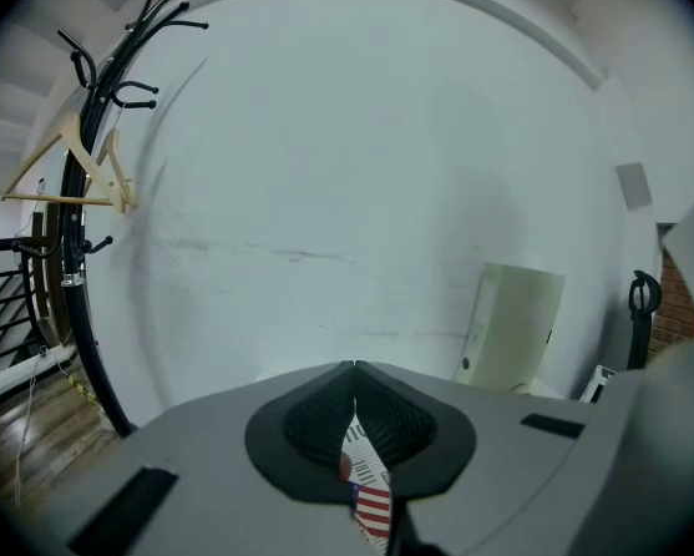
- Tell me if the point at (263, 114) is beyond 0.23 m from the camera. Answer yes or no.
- Yes
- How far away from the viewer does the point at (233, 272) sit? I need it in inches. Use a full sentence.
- The z-distance from the camera to the point at (233, 272) is 14.9 in.
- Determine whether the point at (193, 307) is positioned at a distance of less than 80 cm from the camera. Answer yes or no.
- Yes
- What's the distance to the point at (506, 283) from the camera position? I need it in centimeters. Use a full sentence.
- The distance from the camera to the point at (506, 283) is 31.2 cm.
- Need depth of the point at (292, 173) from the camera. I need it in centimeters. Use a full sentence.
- The distance between the lens and the point at (292, 173) is 34.4 cm.
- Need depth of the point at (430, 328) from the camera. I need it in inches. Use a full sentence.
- The point at (430, 328) has a depth from the camera of 15.3 in.
